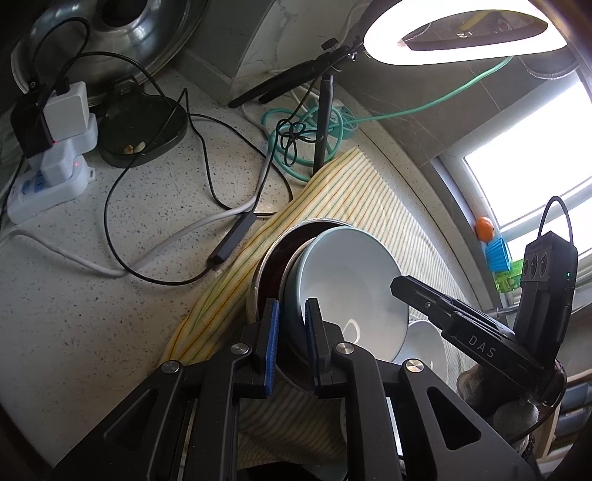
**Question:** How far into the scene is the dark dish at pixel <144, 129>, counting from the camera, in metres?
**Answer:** 0.217 metres

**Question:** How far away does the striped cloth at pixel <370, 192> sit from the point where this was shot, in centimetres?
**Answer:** 34.9 centimetres

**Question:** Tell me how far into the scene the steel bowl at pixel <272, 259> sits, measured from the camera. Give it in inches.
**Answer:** 6.0 inches

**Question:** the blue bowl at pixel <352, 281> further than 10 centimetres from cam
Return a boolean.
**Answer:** true

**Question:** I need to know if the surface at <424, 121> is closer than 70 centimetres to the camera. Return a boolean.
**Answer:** true

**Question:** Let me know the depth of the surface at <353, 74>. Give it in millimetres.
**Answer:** 415 millimetres

